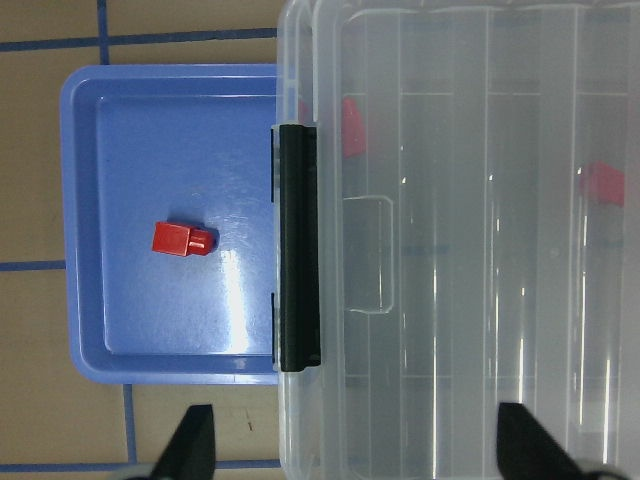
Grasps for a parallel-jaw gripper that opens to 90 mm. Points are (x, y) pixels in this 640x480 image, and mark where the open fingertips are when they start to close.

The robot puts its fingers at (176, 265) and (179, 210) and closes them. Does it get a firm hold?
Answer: Yes

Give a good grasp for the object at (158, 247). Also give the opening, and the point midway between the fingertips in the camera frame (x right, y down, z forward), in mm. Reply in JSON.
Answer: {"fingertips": [[183, 263], [189, 215]], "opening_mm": 53, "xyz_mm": [-148, 0, 497]}

